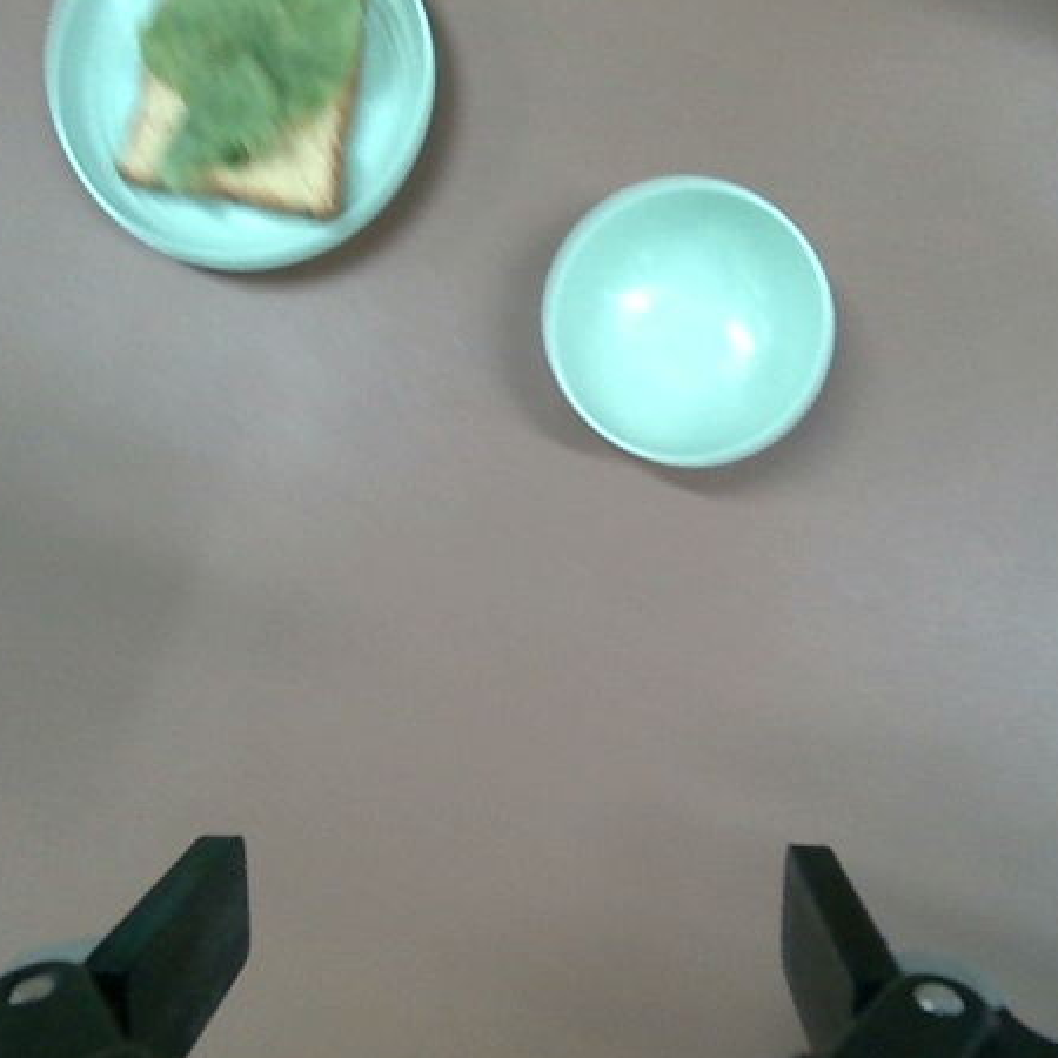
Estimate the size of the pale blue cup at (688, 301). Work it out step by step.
True size ≈ 13.7 cm
Edge pixels: (688, 177), (688, 466)
Size in the image = 466 - 177 = 289 px
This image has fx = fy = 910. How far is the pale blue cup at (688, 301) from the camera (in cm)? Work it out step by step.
Distance from the camera = focal length · true size / size in the image = 910 · 13.7 / 289 = 43.1 cm
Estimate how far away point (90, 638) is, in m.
0.492
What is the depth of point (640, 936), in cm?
48.6
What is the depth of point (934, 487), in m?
0.480
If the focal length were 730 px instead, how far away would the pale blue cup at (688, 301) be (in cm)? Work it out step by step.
Distance from the camera = focal length · true size / size in the image = 730 · 13.7 / 289 = 34.6 cm
